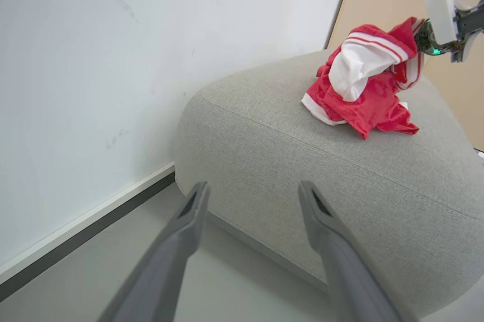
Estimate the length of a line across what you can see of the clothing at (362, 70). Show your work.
Real span ≈ 14.9 cm
Opposite edges: (359, 133), (366, 24)
Span in the image = √((366 − 359)² + (133 − 24)²) = 109 px
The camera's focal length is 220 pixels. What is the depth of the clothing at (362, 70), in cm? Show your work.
Distance = focal length × real span ÷ span in the image = 220 × 14.9 ÷ 109 = 30.1 cm
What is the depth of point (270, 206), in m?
0.36
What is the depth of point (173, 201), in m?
0.61
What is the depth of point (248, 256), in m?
0.51
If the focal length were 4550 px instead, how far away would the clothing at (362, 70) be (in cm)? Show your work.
Distance = focal length × real span ÷ span in the image = 4550 × 14.9 ÷ 109 = 622.0 cm
